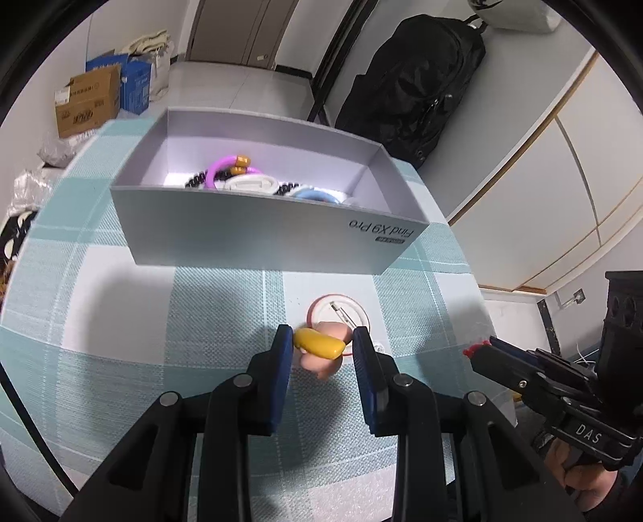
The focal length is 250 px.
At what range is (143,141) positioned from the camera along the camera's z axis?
100 mm

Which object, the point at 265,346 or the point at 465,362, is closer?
the point at 265,346

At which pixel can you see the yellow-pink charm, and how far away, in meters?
[322,349], 0.117 meters

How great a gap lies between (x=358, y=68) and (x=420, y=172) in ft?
2.567

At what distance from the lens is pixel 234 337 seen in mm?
129

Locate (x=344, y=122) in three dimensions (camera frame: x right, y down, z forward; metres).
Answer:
(0.057, -0.361, 0.509)

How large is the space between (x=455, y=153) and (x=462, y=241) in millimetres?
209

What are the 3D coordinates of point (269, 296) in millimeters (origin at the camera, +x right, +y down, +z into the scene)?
(-31, 14, 150)

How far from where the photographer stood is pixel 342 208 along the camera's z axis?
12.1 cm

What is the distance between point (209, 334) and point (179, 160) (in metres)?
0.141

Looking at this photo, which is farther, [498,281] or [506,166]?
[498,281]

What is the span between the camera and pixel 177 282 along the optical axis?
0.131 metres

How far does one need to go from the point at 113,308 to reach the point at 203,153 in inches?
5.22

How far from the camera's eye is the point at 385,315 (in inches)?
6.85

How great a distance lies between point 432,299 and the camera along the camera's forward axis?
0.200 metres

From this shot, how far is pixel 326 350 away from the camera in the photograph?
0.384ft

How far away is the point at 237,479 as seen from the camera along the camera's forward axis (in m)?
0.040

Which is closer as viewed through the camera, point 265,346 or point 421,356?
point 265,346
